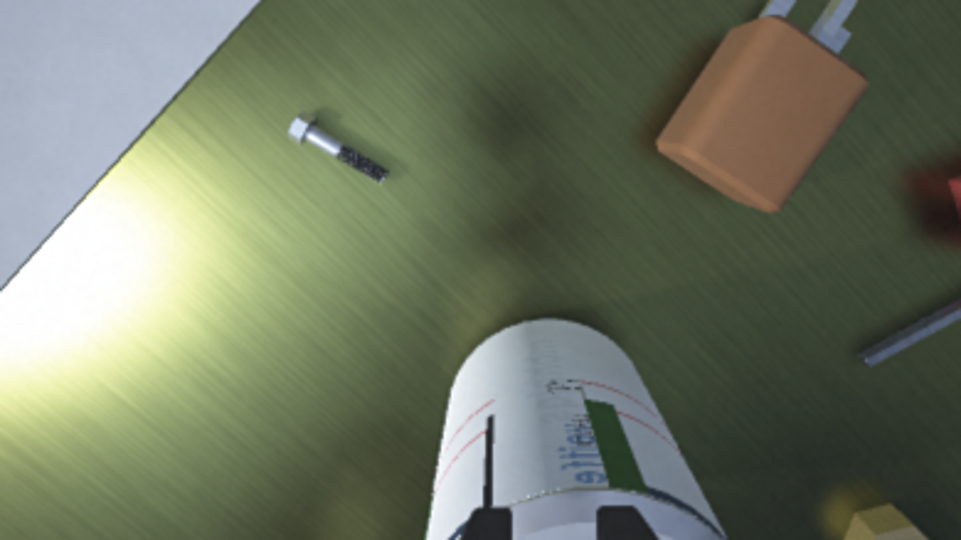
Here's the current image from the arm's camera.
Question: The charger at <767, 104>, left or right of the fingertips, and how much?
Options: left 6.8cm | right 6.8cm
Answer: right 6.8cm

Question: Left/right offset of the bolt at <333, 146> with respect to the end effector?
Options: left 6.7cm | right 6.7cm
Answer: left 6.7cm

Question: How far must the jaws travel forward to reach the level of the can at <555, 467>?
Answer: 2.0cm

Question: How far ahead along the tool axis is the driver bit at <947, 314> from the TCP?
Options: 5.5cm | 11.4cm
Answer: 11.4cm

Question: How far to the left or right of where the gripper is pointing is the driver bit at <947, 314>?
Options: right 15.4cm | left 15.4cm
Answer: right 15.4cm

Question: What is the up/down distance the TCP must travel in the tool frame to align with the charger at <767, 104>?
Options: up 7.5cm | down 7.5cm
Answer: up 7.5cm

